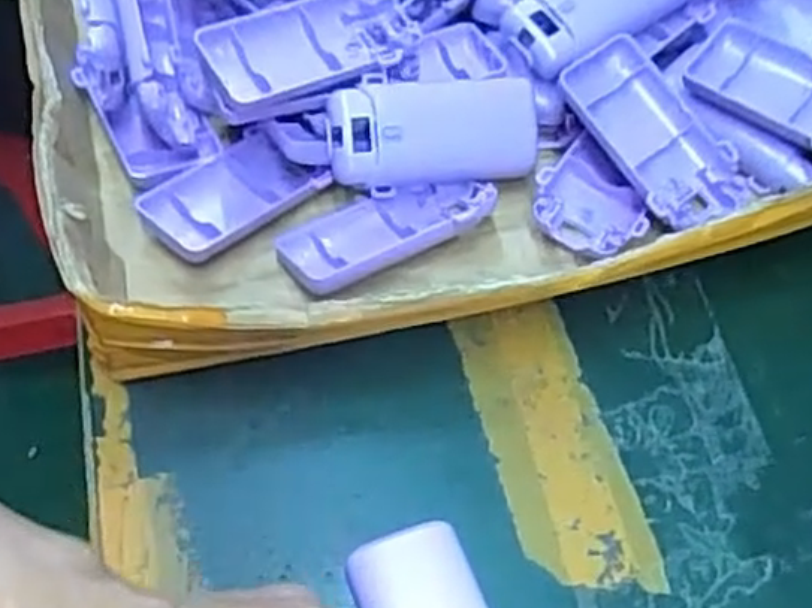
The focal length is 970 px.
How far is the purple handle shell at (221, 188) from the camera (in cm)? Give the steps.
Edges: (174, 255), (323, 166)
True size ≈ 7.7 cm
Apparent size = √((323 − 174)² + (255 − 166)²) = 174 px
Distance = focal length × true size / apparent size = 970 × 7.7 / 174 = 42.9 cm
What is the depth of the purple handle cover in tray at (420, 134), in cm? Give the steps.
Edges: (328, 139), (537, 126)
True size ≈ 9.2 cm
Apparent size = √((537 − 328)² + (139 − 126)²) = 209 px
Distance = focal length × true size / apparent size = 970 × 9.2 / 209 = 42.7 cm
